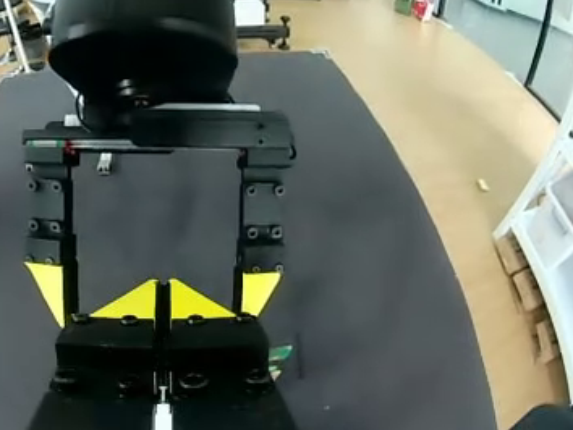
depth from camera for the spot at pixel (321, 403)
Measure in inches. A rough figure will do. 10 inches
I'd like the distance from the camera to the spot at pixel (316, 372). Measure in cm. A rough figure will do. 26 centimetres
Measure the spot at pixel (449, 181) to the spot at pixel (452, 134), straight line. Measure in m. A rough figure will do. 0.42 metres
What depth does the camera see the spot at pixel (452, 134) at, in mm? 1806 millimetres
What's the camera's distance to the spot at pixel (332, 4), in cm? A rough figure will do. 311 centimetres
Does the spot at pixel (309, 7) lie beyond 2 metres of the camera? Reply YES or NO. YES
